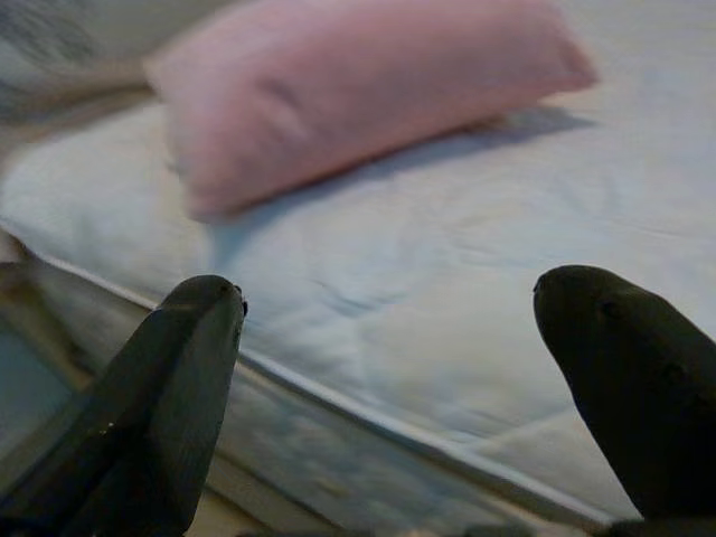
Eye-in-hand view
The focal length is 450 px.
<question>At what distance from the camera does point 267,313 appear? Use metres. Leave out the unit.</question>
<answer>0.357</answer>
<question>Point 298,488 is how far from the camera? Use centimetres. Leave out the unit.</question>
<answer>47.3</answer>
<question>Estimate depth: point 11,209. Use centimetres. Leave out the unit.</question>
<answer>53.6</answer>
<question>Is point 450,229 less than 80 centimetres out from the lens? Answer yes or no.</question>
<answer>yes</answer>
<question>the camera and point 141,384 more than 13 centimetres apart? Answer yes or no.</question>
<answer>no</answer>
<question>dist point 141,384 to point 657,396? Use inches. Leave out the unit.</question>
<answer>3.0</answer>
